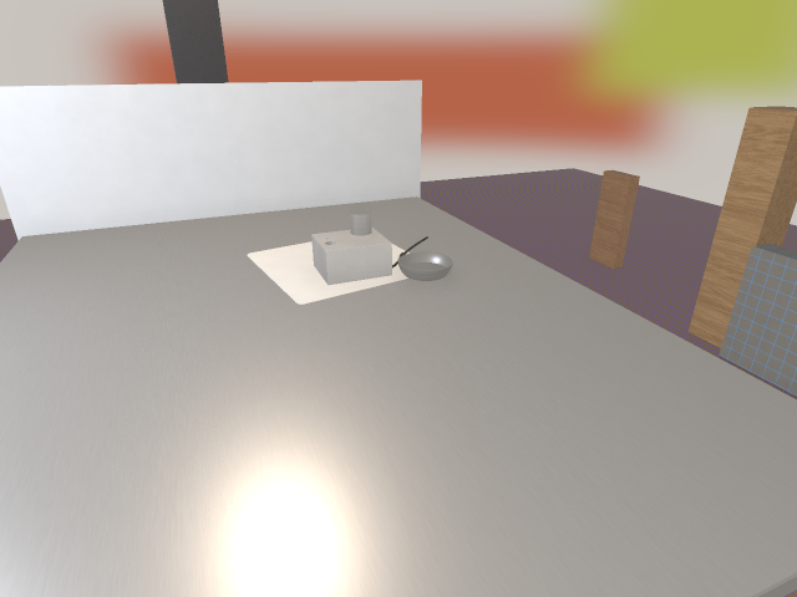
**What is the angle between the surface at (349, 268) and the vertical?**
0°.

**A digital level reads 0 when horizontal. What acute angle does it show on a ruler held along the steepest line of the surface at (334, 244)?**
1°.

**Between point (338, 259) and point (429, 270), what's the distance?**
20.6 centimeters.

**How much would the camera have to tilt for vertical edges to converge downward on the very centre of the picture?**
65°.

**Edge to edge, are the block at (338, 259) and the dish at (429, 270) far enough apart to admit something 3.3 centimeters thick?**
No.

